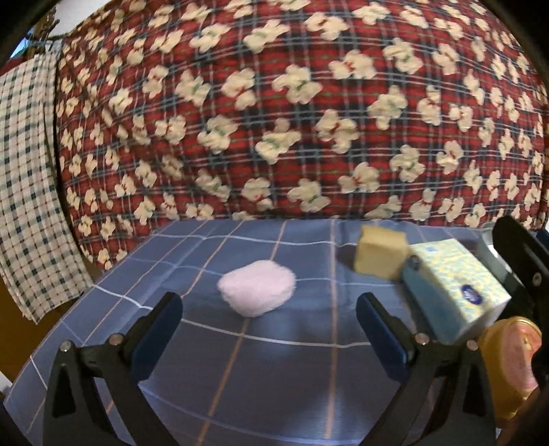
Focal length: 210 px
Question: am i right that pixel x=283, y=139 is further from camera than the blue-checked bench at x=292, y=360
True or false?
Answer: True

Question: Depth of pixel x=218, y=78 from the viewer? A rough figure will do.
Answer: Maybe 288 mm.

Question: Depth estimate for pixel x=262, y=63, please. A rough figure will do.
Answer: Roughly 265 mm from the viewpoint.

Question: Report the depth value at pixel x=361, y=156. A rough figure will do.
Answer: Pixel x=361, y=156 sits about 322 mm away.

